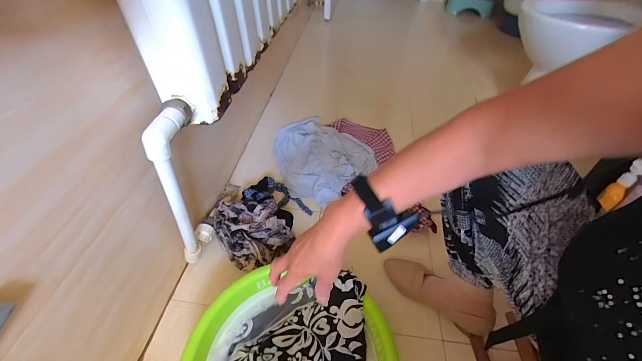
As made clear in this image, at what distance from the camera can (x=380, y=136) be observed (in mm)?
1056

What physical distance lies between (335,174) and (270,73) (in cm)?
64.1

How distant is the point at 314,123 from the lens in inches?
42.59

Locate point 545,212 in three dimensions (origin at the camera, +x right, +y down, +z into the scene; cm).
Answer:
(29.4, 4.1, 38.8)

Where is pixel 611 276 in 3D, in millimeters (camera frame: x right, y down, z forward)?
(229, 76, 233)

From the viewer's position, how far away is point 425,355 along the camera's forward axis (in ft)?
1.970

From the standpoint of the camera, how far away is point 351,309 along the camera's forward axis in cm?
54.5

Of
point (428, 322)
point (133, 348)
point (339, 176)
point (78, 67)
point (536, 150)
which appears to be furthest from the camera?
point (339, 176)

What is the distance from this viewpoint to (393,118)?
4.527 ft

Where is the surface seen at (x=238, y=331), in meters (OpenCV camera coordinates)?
(-0.159, 0.292, 0.570)

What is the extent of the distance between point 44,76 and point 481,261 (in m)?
0.682

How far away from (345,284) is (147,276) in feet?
1.324

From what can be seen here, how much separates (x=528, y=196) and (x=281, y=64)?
3.956ft

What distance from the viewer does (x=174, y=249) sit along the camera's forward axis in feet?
2.203

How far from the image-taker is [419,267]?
0.688 meters

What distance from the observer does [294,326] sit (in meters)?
0.580

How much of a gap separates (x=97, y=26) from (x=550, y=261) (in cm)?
68.7

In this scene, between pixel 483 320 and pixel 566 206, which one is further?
pixel 483 320

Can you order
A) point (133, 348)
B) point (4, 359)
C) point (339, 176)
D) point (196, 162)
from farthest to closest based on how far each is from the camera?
point (339, 176)
point (196, 162)
point (133, 348)
point (4, 359)

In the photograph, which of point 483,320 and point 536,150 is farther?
point 483,320

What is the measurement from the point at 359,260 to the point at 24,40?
690mm

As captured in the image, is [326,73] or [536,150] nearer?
[536,150]

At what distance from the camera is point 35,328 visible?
1.217 ft
